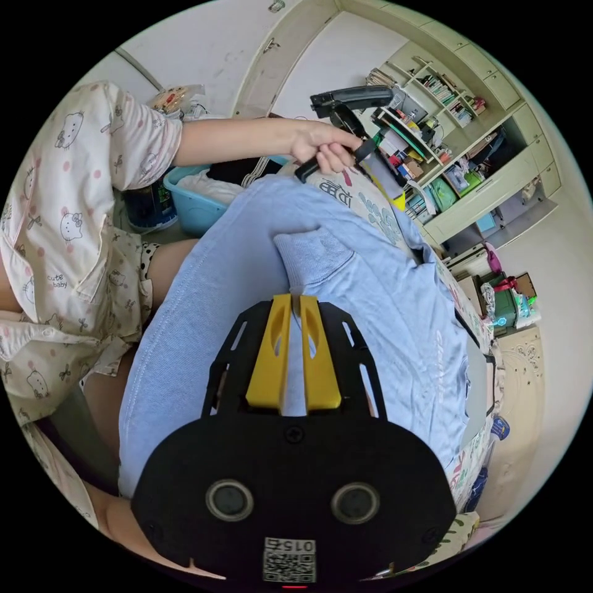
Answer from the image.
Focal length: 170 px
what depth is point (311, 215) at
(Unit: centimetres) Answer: 30.8 centimetres.
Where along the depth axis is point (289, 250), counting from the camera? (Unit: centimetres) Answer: It's roughly 24.3 centimetres from the lens.
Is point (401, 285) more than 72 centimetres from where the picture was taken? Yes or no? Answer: no
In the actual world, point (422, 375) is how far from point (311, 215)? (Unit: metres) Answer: ~0.401 metres
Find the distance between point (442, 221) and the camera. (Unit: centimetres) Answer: Estimated at 199.6 centimetres.
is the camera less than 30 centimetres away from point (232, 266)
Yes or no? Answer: yes
